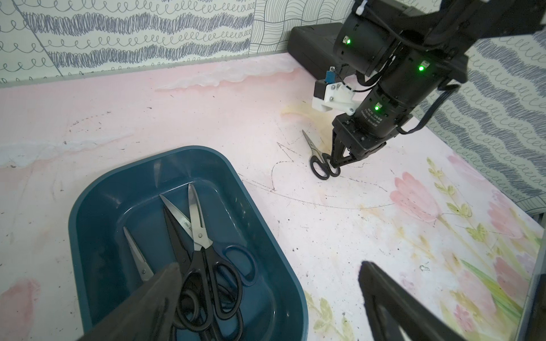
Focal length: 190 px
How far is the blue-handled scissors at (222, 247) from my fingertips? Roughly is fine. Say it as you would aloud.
Seven inches.
